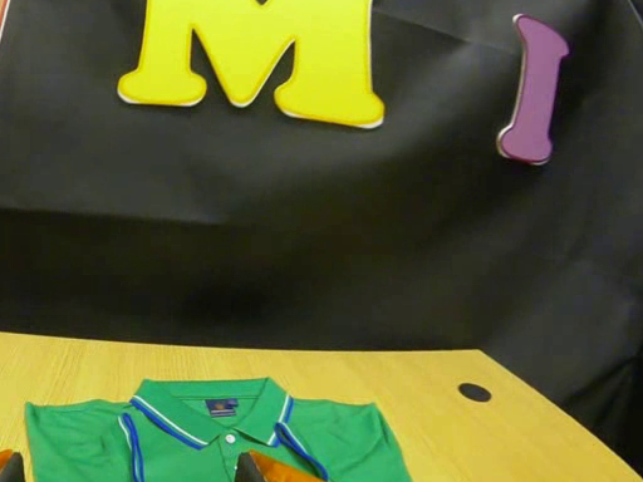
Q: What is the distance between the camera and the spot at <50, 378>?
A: 35.1 cm
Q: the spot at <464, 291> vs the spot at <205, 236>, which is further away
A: The spot at <464, 291>
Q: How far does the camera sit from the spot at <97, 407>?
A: 31.9 cm
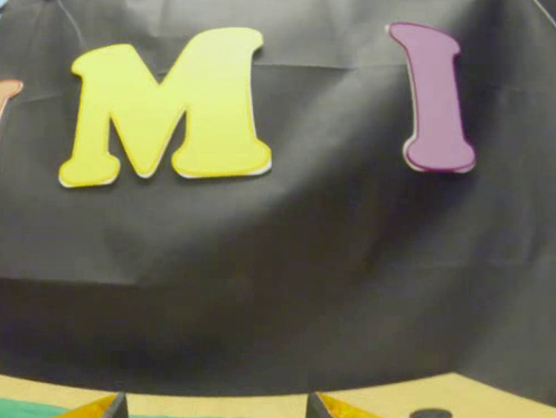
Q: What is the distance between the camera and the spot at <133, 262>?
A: 48.4 cm
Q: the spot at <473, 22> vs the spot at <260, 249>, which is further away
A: The spot at <473, 22>
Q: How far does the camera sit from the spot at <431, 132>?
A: 53.9 cm
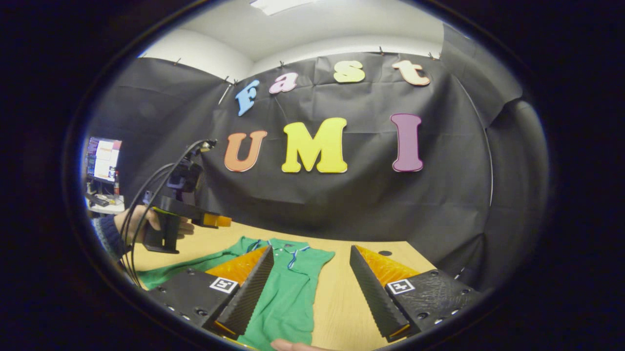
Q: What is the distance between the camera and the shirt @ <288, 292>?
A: 28.4 cm
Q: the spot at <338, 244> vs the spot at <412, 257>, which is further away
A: The spot at <338, 244>
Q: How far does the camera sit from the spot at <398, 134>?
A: 61.4 cm
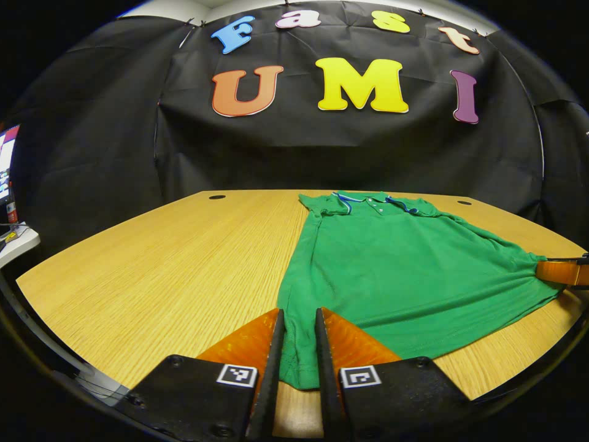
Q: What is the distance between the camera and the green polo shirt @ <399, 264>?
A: 21.9 cm
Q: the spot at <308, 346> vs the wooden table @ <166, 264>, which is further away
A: The wooden table @ <166, 264>
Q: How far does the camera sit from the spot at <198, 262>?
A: 23.7 cm
